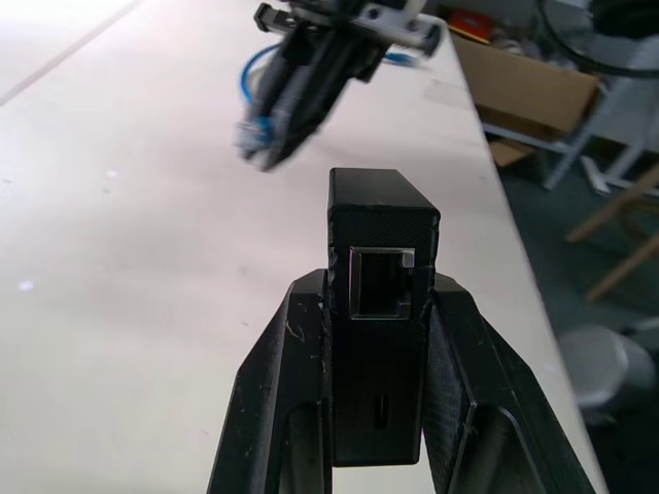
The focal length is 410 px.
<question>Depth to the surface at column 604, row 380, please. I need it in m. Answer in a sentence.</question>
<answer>The camera sees the surface at column 604, row 380 at a depth of 0.344 meters.</answer>
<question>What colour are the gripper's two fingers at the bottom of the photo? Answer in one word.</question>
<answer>Black</answer>
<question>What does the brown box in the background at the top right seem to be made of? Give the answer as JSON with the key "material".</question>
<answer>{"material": "cardboard"}</answer>
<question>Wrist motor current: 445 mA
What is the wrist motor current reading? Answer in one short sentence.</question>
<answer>The wrist motor current is 445 mA.</answer>
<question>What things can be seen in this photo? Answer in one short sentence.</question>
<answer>A gripper holds a dark block-shaped object over a pale table, with another blurry robot arm, a box and some clutter beyond.</answer>
